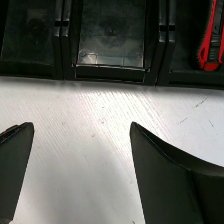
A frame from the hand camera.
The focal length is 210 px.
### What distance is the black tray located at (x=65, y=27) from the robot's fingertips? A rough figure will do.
About 6in.

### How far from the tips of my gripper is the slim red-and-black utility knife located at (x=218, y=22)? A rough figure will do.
Around 10in, I'd say.

